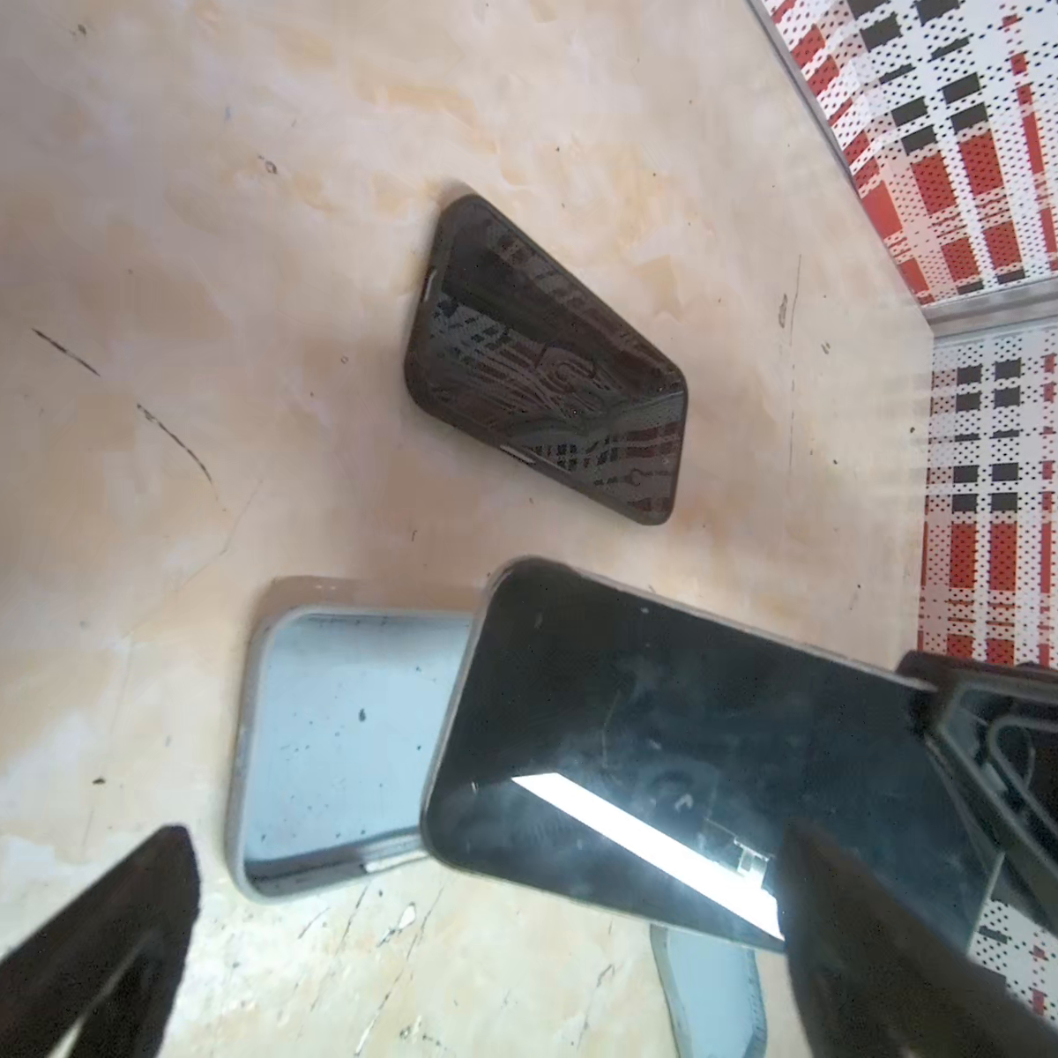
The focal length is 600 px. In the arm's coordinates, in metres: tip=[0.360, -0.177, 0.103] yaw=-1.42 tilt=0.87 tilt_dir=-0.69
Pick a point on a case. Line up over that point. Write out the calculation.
Case: pixel (341, 750)
Spot straight below the gripper: (256, 743)
Gap right in the image: about 0.026 m
Gap up in the image: about -0.007 m
Image right, in the arm's axes = (cos(yaw), sin(yaw)) = (cos(-1.42), sin(-1.42)) = (0.150, -0.989)
Image up, in the arm's axes = (-sin(yaw), cos(yaw)) = (0.989, 0.150)
Move = gap right * image right + gap up * image up = 0.026 * (0.150, -0.989) + (-0.007) * (0.989, 0.150) = (-0.003, -0.027) m
Goal = tip + move = (0.360, -0.177) + (-0.003, -0.027) = (0.357, -0.204) m
Distance to move = sqrt((-0.003)^2 + (-0.027)^2) = 0.027 m
Lined up already (within 0.02 m)? 0.027 >= 0.02, so no
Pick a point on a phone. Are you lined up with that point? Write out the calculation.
Phone: pixel (681, 761)
Spot straight below the gripper: (256, 743)
Gap right in the image: about 0.061 m
Gap up in the image: about 0.003 m
Image right, in the arm's axes = (cos(yaw), sin(yaw)) = (cos(-1.42), sin(-1.42)) = (0.150, -0.989)
Image up, in the arm's axes = (-sin(yaw), cos(yaw)) = (0.989, 0.150)
Move = gap right * image right + gap up * image up = 0.061 * (0.150, -0.989) + 0.003 * (0.989, 0.150) = (0.012, -0.060) m
Goal = tip + move = (0.360, -0.177) + (0.012, -0.060) = (0.372, -0.237) m
Distance to move = sqrt(0.012^2 + (-0.060)^2) = 0.061 m
Lined up (within 0.02 m)? 0.061 >= 0.02, so no
